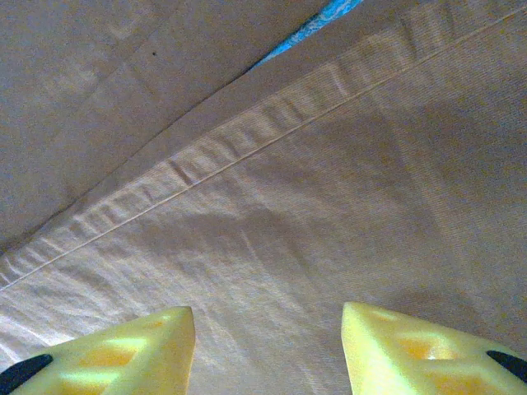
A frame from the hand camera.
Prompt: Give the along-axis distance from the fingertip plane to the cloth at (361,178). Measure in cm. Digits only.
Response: 5.1

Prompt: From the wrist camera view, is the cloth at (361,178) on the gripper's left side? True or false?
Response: false

